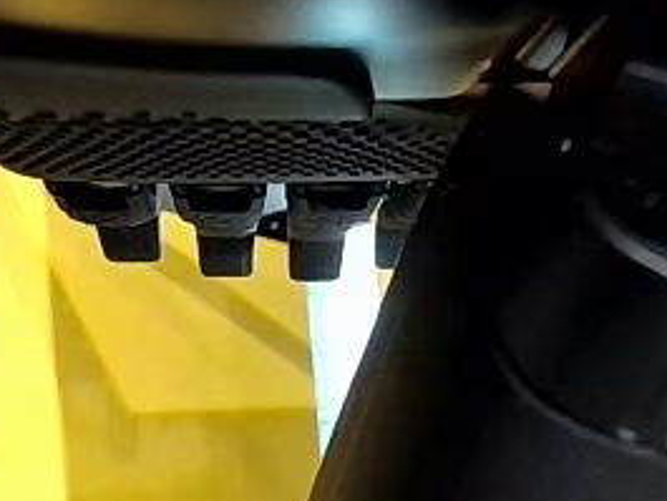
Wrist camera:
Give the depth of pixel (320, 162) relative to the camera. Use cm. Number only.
8.9

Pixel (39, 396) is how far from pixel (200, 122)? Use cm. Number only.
55.1

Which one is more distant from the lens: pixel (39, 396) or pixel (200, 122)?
pixel (39, 396)

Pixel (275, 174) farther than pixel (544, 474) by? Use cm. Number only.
3.4

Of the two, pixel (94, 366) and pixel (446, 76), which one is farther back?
pixel (94, 366)

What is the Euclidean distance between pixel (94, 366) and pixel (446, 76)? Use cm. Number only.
60.2

